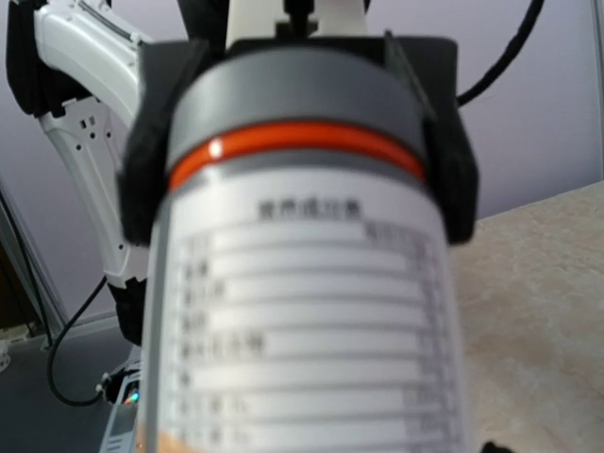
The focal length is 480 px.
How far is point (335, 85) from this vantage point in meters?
0.071

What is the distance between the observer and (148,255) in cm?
49.0

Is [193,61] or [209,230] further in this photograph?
[193,61]

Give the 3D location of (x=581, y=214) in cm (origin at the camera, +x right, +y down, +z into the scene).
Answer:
(43.0, -1.8, 66.4)

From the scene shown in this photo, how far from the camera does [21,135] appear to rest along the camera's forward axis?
26.16 inches

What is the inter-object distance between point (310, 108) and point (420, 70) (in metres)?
0.056

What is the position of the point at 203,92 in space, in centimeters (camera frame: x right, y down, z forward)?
(-1.5, -2.2, 7.7)

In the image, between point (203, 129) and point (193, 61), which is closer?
point (203, 129)

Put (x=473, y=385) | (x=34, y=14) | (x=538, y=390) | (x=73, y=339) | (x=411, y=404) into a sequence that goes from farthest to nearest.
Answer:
(x=73, y=339) > (x=473, y=385) > (x=538, y=390) > (x=34, y=14) > (x=411, y=404)

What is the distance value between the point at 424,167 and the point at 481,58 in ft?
2.410

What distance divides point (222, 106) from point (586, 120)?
0.889 meters

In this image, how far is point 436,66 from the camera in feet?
0.377

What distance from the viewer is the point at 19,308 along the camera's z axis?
766 mm

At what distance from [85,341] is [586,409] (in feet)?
2.233

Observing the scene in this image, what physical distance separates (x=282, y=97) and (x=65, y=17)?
0.360 meters

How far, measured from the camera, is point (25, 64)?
37.7 cm

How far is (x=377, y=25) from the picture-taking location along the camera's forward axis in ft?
2.212

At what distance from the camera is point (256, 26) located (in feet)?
0.516

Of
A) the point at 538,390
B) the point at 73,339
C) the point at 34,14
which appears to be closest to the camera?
the point at 34,14

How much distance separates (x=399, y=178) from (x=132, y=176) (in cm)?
4.4

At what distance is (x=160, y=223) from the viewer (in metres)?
0.072

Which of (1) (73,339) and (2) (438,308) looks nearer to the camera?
(2) (438,308)

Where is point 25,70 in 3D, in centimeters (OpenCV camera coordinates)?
(-24.2, -13.9, 38.2)
